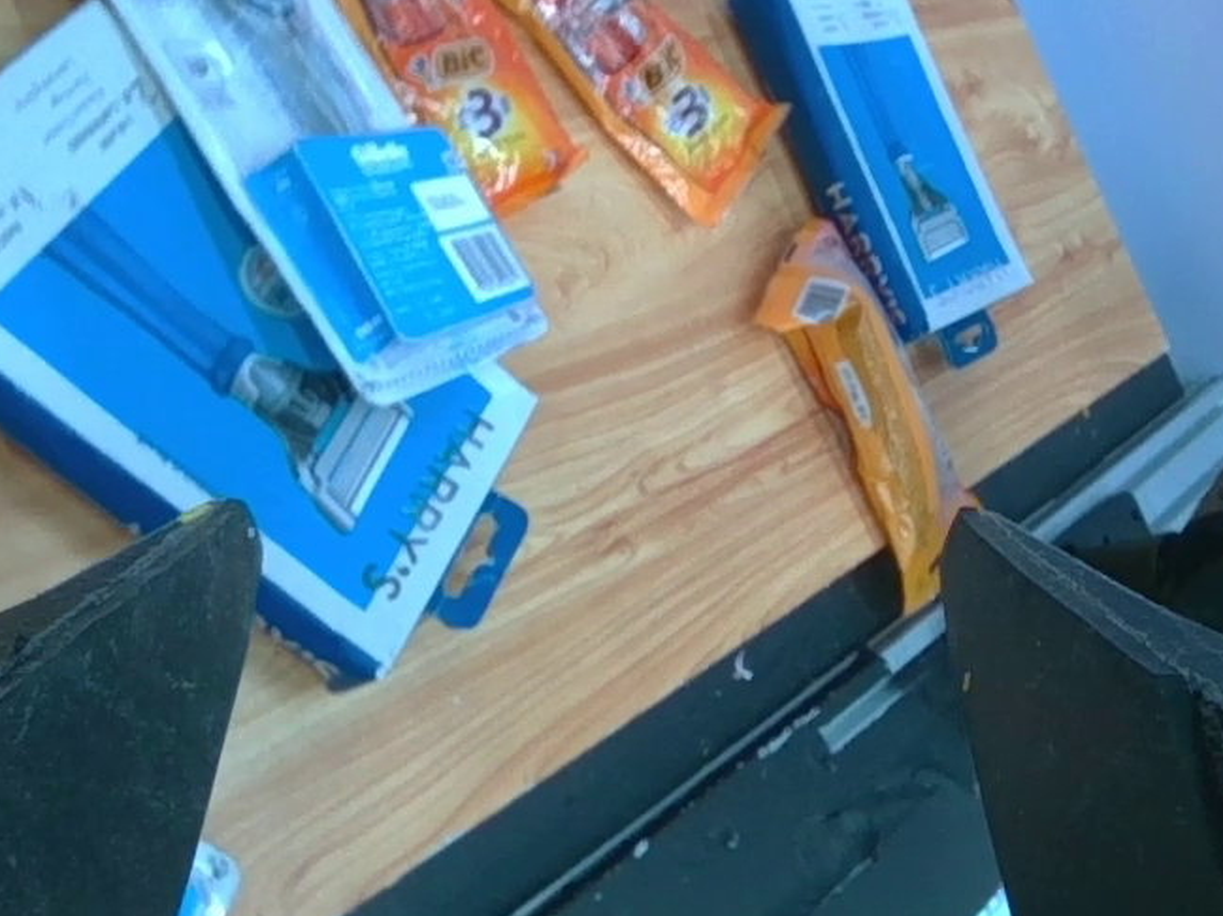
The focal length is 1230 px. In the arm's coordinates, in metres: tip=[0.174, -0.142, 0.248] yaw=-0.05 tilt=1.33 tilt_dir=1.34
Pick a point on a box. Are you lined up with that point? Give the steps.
Box: pixel (38, 251)
Where the gripper would land if lowered straight down: (58, 718)
Offset right in the picture ≈ -0.035 m
Offset up in the picture ≈ 0.115 m
Picture right, in the arm's axes = (cos(yaw), sin(yaw)) = (cos(-0.05), sin(-0.05)) = (0.999, -0.050)
Picture up, in the arm's axes = (-sin(yaw), cos(yaw)) = (0.050, 0.999)
Move = offset right · picture right + offset up · picture up = -0.035 · (0.999, -0.050) + 0.115 · (0.050, 0.999) = (-0.029, 0.117) m
Goal = tip + move = (0.174, -0.142) + (-0.029, 0.117) = (0.145, -0.025) m
Length of the move = √((-0.029)² + 0.117²) = 0.121 m
Lined up (within 0.02 m)? 0.121 ≥ 0.02, so no
